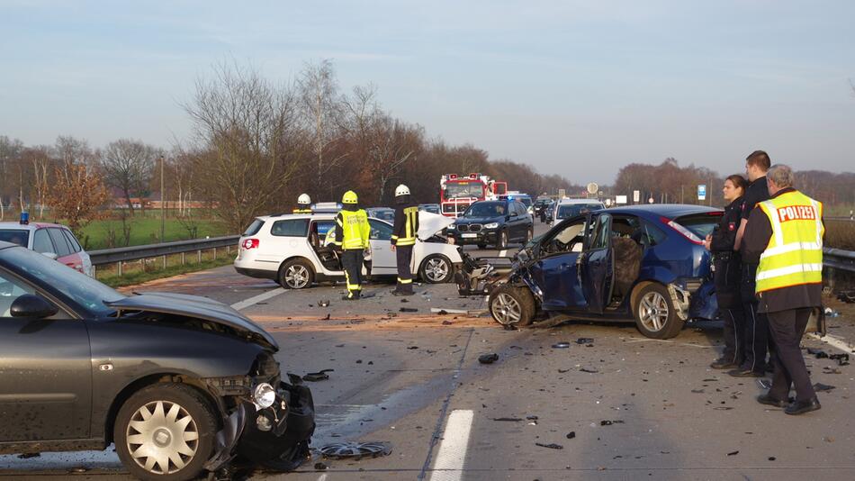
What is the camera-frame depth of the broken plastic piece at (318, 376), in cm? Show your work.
Edges: (302, 377), (334, 370)
True span parallel to the image plane ≈ 32.4 cm
Span in the image = √((334 - 302)² + (377 - 370)²) = 33 px
Focal length ≈ 890 px
Distance = focal length · true span / span in the image = 890 · 32.4 / 33 = 873.8 cm
